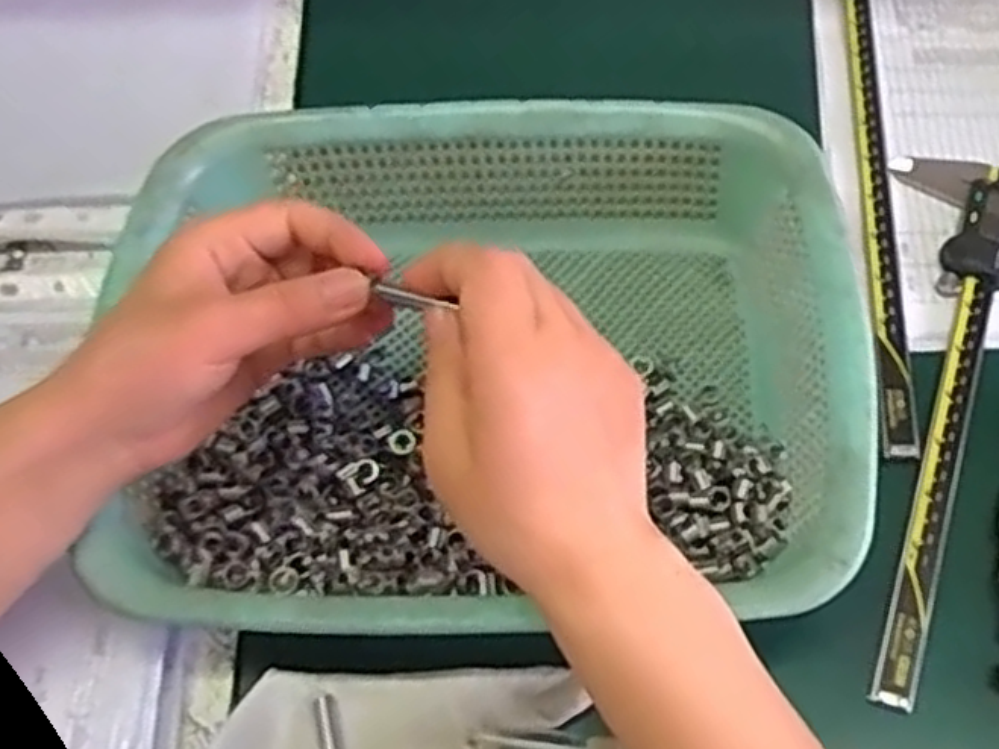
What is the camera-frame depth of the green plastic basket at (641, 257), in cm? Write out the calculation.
Edge pixels: (98, 313), (864, 313)
True size across the view ≈ 32.7 cm
Size in the image = 864 - 98 = 766 px
Focal length ≈ 1010 px
Distance from the camera = focal length × true size / size in the image = 1010 × 32.7 / 766 = 43.1 cm
